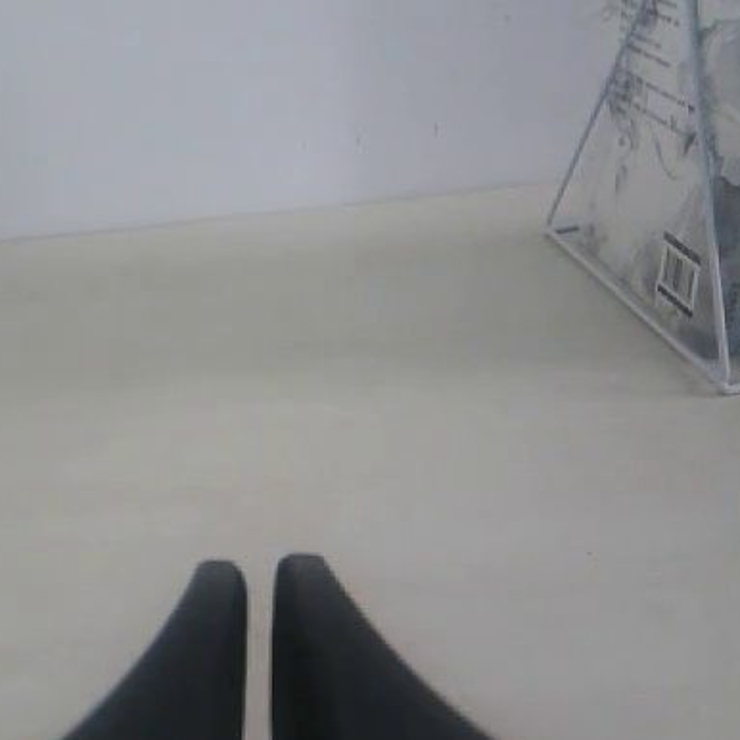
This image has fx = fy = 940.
How far does the arm still need to advance before the fingertips are even with the rack at (723, 374)? Answer in m. Number only.
Answer:
0.336
How far should you strafe to line up with the rack at (723, 374)? Answer in m. Number only. Positive means right.
Answer:
0.222
